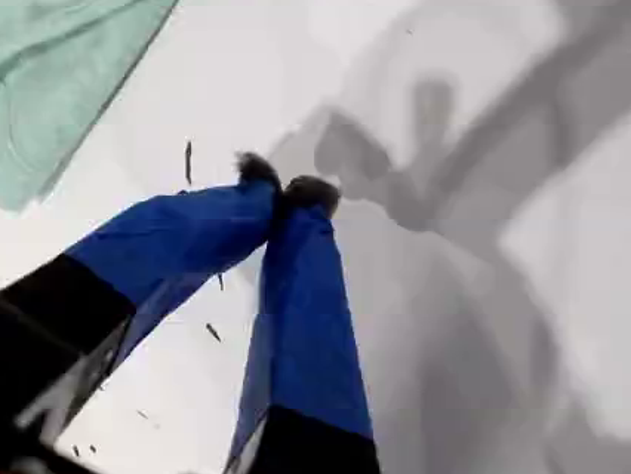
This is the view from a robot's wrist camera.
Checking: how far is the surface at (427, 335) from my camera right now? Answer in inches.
7.2 in.
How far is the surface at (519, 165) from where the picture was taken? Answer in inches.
6.3 in.
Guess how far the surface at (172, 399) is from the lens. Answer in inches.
9.4 in.
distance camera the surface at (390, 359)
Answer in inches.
7.5 in.
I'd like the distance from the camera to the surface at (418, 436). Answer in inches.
7.6 in.
